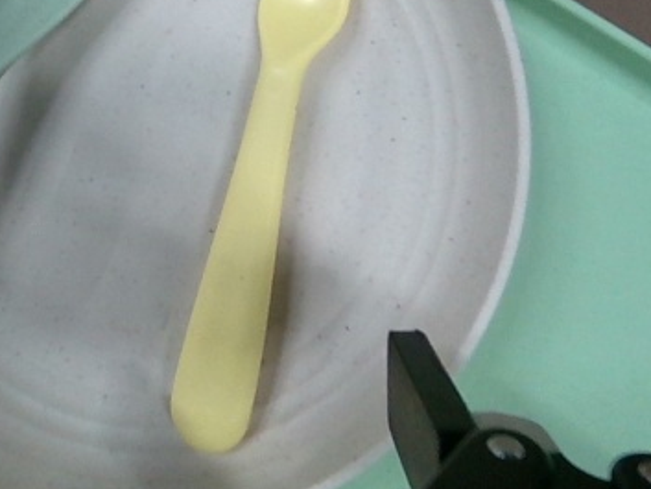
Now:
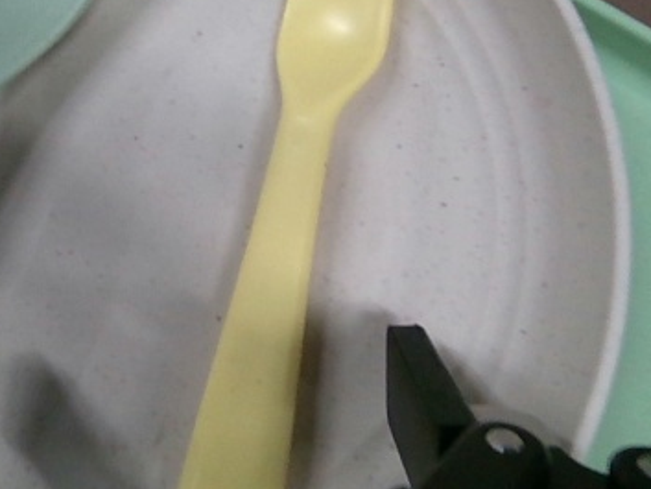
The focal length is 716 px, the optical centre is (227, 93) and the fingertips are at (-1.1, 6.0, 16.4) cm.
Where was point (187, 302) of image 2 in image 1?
[185, 217]
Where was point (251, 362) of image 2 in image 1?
[236, 264]
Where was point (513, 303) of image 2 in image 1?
[444, 217]
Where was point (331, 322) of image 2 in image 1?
[300, 232]
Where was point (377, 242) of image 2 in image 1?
[338, 170]
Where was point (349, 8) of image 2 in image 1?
out of view
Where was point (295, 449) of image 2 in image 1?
[271, 329]
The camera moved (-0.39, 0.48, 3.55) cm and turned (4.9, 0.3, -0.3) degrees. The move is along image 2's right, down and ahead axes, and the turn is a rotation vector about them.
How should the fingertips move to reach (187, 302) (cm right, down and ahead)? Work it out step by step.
Same point in image 1: (185, 217)
Lens distortion: small
Without the rotation = (185, 217) rotated by (-4.9, -0.3, 0.3) degrees = (180, 281)
Disparity in y = 281 - 302 = -21 px
Pixels from centre = 281 - 93 = 188 px
Depth = (focal length * move down - pixels from centre * move ahead) / disparity = (716 * 0.48 - 188 * 3.55) / (-21) = (343.68 - 667.4) / (-21) = -323.72 / (-21) = 15.4 cm
Right of the camera = (x - centre x) * depth / focal length = (187 - 227) * 15.4 / 716 = -0.9 cm
Down from the camera = (y - centre y) * depth / focal length = (302 - 93) * 15.4 / 716 = 4.5 cm
From the fingertips = (right, down, depth) - fingertips = (-0.9, 4.5, 15.4) - (-1.1, 6.0, 16.4) = (0.2, -1.5, -1.0) cm
Is that point where the fingertips would close? maybe
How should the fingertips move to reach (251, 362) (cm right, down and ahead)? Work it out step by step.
Same point in image 1: (236, 264)
Lens distortion: small
Without the rotation = (236, 264) rotated by (-4.9, -0.3, 0.3) degrees = (231, 330)
Disparity in y = 330 - 362 = -32 px
Pixels from centre = 330 - 93 = 237 px
Depth = (focal length * move down - pixels from centre * move ahead) / disparity = (716 * 0.48 - 237 * 3.55) / (-32) = (343.68 - 841.35) / (-32) = -497.67 / (-32) = 15.6 cm
Right of the camera = (x - centre x) * depth / focal length = (251 - 227) * 15.6 / 716 = 0.5 cm
Down from the camera = (y - centre y) * depth / focal length = (362 - 93) * 15.6 / 716 = 5.9 cm
From the fingertips = (right, down, depth) - fingertips = (0.5, 5.9, 15.6) - (-1.1, 6.0, 16.4) = (1.6, -0.1, -0.8) cm
Is that point where the fingertips would close? yes
